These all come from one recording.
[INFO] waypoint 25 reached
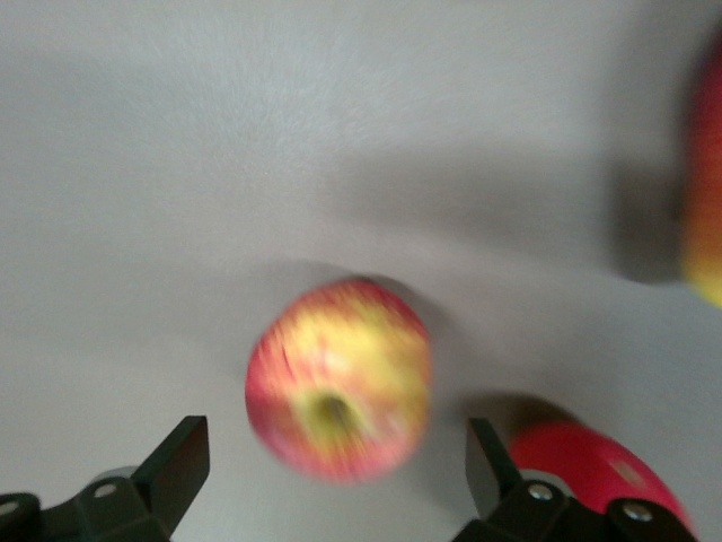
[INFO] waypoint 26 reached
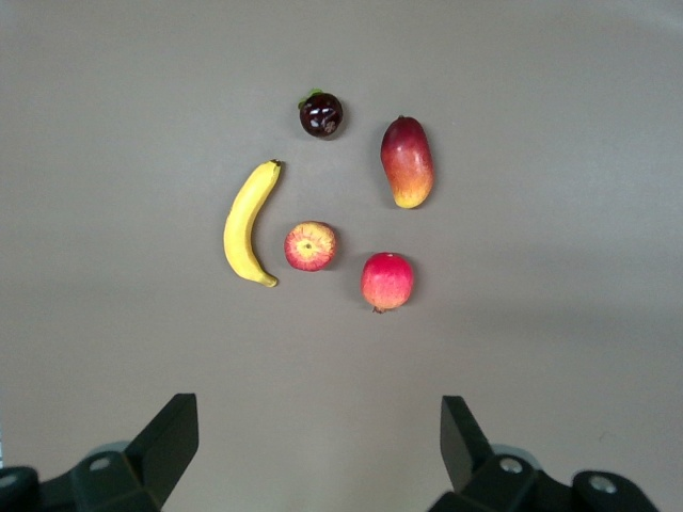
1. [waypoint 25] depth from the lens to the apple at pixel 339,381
The z-distance from the camera to the apple at pixel 339,381 is 0.144 m.
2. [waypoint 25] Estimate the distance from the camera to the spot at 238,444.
The spot at 238,444 sits 0.238 m from the camera.
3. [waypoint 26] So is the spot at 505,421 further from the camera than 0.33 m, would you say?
Yes
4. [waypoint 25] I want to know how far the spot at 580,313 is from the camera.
The depth at the spot at 580,313 is 0.191 m.
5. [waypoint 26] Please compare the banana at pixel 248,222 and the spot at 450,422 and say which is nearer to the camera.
Between the banana at pixel 248,222 and the spot at 450,422, the lens is nearest to the spot at 450,422.
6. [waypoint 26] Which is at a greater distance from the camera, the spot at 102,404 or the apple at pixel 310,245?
Comparing the apple at pixel 310,245 and the spot at 102,404, the more distant object is the spot at 102,404.
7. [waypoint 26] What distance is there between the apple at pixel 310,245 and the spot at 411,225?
Measured point to point, the apple at pixel 310,245 and the spot at 411,225 are 0.155 m apart.
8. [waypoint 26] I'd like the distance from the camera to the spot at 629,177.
The camera sees the spot at 629,177 at a depth of 0.564 m.
